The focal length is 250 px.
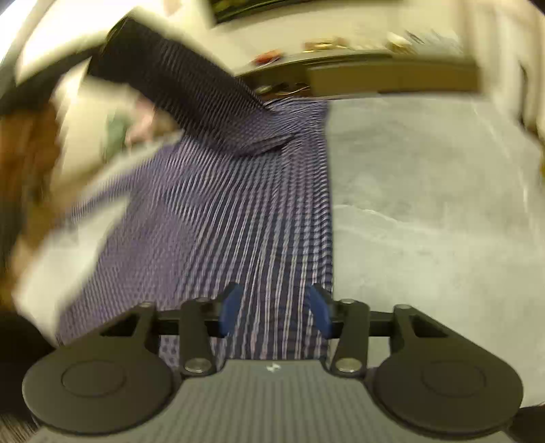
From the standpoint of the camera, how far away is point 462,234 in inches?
7.58

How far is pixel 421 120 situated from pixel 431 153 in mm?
90

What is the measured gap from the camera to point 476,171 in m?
0.23

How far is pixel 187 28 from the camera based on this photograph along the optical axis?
58.95 inches

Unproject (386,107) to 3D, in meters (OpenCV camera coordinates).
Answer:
(0.191, -0.214, 0.354)

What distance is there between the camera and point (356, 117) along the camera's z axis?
0.35 metres

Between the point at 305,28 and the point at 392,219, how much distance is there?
1745mm

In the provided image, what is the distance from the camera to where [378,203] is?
0.24 meters

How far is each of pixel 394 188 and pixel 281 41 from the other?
175.6 centimetres

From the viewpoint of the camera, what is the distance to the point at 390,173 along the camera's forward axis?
0.860 ft

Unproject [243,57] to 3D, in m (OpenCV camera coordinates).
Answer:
(-0.213, -1.337, 1.566)

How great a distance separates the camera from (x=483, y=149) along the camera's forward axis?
0.25 meters

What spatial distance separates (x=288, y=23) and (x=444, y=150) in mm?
1697

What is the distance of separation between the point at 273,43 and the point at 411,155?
1727 mm

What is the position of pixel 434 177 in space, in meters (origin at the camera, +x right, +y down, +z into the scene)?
(0.185, -0.067, 0.242)

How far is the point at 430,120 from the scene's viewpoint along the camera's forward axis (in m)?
0.31

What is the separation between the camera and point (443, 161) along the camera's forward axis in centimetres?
25.3

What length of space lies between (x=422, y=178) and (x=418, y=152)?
5.1 cm
